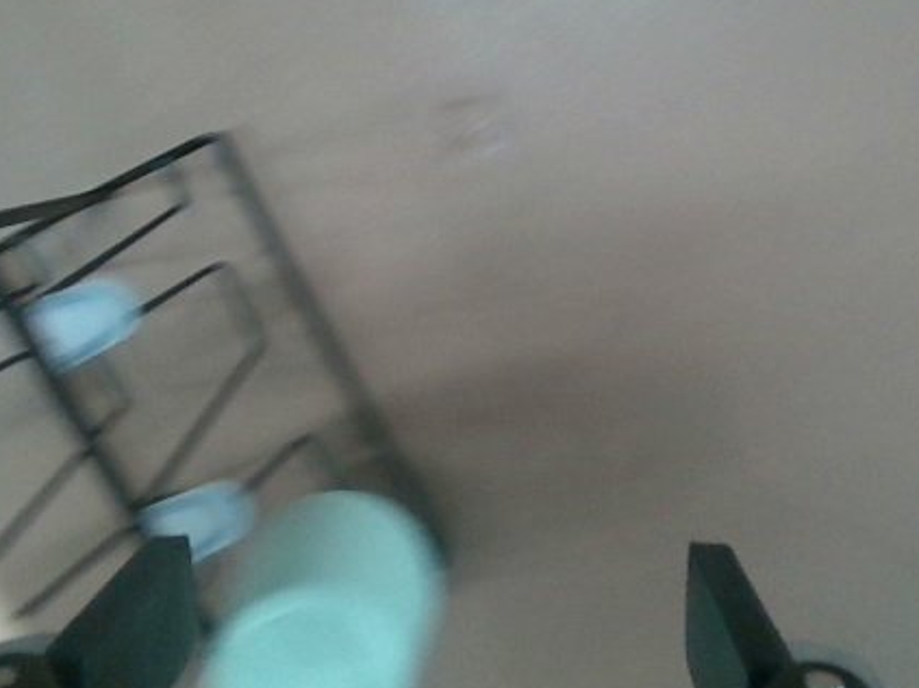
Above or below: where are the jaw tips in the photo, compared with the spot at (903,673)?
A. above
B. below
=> A
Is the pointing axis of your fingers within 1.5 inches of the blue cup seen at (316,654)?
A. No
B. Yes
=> A
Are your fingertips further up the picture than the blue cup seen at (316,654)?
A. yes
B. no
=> A
